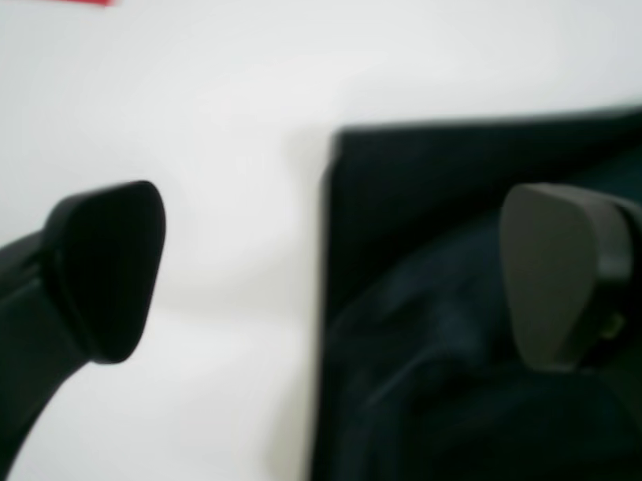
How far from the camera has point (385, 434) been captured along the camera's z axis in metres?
0.21

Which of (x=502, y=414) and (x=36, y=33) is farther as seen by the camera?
(x=36, y=33)

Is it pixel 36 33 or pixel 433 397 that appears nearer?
pixel 433 397

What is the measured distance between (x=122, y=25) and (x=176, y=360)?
0.22m

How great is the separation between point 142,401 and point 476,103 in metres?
0.25

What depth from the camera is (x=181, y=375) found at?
23.4 centimetres

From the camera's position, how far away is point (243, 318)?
235mm

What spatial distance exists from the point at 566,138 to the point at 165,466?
0.910 feet

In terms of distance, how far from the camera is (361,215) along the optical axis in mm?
237

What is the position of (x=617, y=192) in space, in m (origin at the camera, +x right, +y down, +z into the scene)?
(0.158, -0.026, 0.220)

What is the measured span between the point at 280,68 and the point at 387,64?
0.07m

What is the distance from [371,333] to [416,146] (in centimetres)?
10.7

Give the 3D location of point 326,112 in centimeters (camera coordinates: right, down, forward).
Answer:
(0.4, -7.6, 25.3)

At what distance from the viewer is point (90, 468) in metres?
0.23

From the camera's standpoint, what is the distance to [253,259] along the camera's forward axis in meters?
0.24

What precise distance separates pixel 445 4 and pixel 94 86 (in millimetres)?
226

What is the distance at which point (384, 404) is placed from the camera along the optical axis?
0.21m

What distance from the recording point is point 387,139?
0.799ft

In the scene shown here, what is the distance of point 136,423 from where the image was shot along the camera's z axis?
0.764ft

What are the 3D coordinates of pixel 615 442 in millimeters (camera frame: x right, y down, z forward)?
(141, 97, 197)
